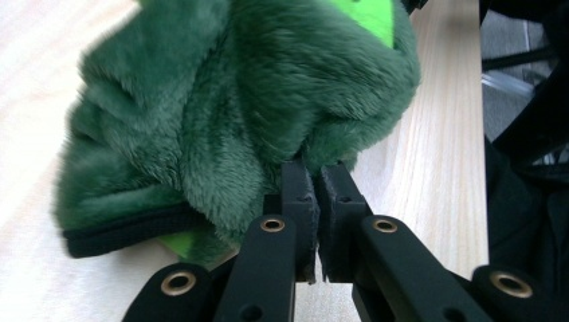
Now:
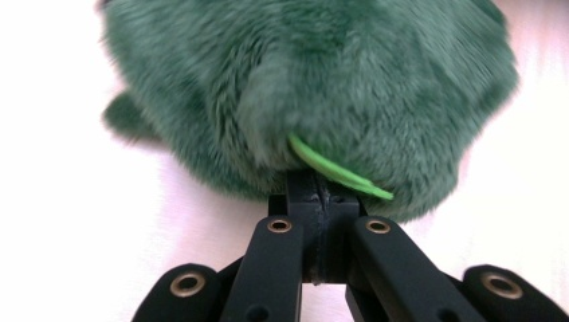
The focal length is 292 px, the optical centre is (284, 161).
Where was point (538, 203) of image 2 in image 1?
[447, 182]
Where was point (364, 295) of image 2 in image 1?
on the gripper
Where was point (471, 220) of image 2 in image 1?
[390, 199]
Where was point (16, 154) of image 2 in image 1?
out of view
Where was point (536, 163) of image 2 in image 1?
[445, 149]
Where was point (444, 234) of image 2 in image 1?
hidden
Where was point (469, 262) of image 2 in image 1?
hidden
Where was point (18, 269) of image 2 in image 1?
out of view
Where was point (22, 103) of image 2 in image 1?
out of view
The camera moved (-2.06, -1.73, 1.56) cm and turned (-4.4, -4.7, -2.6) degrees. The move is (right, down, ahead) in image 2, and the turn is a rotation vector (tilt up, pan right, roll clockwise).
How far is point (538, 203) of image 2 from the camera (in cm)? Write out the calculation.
Match in image 1: (447, 182)
Lens distortion: small
Corrected for the turn = (447, 182) rotated by (4.4, 4.7, 2.6) degrees = (479, 168)
Shift in x = 479 − 538 = -59 px
Pixels from centre = 479 − 284 = 195 px
Depth = (focal length × move right − pixels from centre × move ahead) ÷ shift = (292 × (-2.06) − 195 × 1.56) ÷ (-59) = (-601.52 − 304.2) ÷ (-59) = -905.72 ÷ (-59) = 15.4 cm
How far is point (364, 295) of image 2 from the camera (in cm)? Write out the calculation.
Match in image 1: it moves with the camera, so can't triangulate
Estimated depth ≈ 7.1 cm
